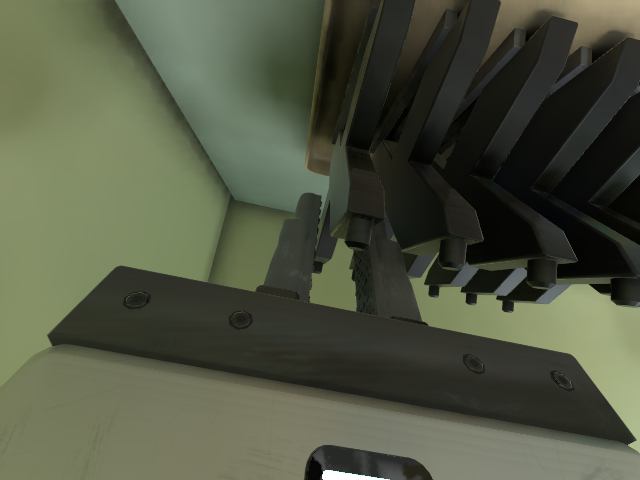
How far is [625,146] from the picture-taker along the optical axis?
5.35 inches

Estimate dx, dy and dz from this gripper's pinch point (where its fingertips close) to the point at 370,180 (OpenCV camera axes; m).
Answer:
(0.008, -0.008, -0.052)

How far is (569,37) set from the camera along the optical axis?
0.112m

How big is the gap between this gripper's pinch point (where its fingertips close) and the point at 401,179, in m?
0.037

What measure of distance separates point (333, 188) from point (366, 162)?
3.8 centimetres

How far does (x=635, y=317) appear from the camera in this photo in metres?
0.561

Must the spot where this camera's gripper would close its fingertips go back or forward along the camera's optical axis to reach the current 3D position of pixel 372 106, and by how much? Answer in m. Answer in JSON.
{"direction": "back", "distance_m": 0.024}

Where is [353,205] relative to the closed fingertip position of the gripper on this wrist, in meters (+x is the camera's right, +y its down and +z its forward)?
(0.001, 0.002, -0.064)

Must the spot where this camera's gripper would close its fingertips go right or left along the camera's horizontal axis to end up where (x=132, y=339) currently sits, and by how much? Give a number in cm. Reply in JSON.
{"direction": "left", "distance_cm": 4.2}

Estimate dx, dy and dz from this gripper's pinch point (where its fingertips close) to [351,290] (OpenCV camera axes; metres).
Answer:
(0.047, 0.102, 0.362)

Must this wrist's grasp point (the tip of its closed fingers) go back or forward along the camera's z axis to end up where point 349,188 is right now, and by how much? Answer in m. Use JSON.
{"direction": "back", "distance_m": 0.059}

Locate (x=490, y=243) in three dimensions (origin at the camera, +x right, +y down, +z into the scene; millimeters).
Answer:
(69, 1, 118)

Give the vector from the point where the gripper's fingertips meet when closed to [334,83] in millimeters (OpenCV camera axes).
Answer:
(0, -86, 30)

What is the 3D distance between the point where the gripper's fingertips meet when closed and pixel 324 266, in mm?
369

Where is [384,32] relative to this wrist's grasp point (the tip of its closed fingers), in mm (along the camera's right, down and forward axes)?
(15, -67, -41)

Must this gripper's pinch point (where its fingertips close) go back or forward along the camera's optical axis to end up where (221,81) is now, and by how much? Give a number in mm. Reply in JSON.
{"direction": "forward", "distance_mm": 55}

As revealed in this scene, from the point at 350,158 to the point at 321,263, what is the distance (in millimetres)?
117

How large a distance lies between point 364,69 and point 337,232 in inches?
2.84

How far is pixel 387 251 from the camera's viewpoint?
11.4 centimetres

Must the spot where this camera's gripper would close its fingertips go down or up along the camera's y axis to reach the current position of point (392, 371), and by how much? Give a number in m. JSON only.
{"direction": "down", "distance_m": 0.038}
